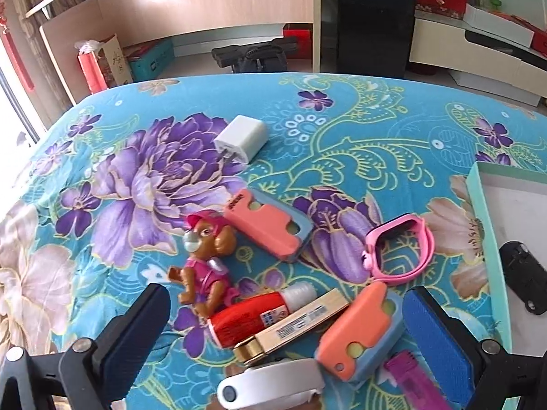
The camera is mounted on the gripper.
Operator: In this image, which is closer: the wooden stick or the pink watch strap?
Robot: wooden stick
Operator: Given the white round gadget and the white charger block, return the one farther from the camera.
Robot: white charger block
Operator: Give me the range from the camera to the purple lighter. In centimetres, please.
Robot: 13.4
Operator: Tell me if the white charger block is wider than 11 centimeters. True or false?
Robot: false
